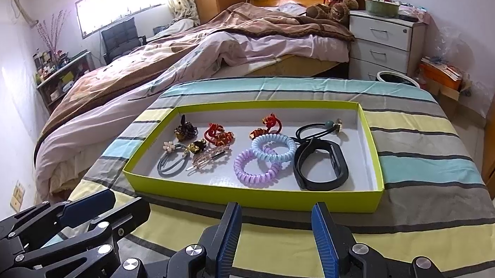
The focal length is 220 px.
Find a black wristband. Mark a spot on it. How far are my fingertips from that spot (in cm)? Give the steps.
Where the fingertips would meet: pixel (276, 214), depth ≈ 12.9 cm
Black wristband: pixel (308, 147), depth ≈ 23.8 cm
Forward = object depth - fingertip depth = 23.8 - 12.9 = 10.9 cm
Right of the fingertips ≈ 3.6 cm
Down from the fingertips ≈ -4.4 cm
Straight-line distance = √(forward² + right² + down²) = √(10.9² + 3.6² + (-4.4)²) = 12.3 cm
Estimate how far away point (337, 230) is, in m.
0.091
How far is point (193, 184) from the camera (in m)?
0.190
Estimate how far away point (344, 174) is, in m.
0.203
